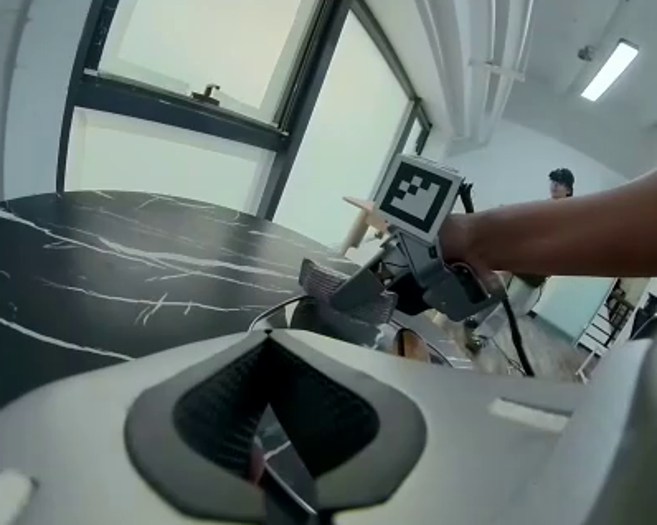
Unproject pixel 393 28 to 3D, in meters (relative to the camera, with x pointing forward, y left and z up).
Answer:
(1.121, -0.491, 1.367)

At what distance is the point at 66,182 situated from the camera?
1.438 ft

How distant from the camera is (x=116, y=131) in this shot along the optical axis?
0.48 meters

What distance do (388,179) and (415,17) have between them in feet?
4.74

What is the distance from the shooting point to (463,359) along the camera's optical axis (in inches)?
16.35

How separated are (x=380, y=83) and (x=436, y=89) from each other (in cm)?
65.3

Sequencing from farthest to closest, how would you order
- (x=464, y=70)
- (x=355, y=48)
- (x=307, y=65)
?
(x=464, y=70) > (x=355, y=48) > (x=307, y=65)

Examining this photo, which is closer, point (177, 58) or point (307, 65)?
point (177, 58)

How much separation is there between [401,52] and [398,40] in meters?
0.17

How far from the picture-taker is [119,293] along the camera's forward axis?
0.669 feet

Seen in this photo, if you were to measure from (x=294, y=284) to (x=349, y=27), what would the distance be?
1.45m

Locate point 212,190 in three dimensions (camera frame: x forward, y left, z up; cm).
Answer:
(94.0, 49.1, 29.9)

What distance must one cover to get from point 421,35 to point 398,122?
1.16 m

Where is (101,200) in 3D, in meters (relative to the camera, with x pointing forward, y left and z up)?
(0.305, 0.388, 0.092)

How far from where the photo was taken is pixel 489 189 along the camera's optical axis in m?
3.40

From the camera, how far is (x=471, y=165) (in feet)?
11.32

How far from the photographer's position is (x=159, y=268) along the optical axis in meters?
0.27

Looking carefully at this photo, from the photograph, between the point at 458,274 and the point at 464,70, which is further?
the point at 464,70

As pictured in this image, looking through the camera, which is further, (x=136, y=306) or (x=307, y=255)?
(x=307, y=255)

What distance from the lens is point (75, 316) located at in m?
0.15

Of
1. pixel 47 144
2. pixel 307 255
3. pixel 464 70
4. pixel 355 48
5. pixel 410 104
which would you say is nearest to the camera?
pixel 47 144

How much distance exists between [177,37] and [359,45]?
1132 mm

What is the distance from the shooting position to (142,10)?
334mm
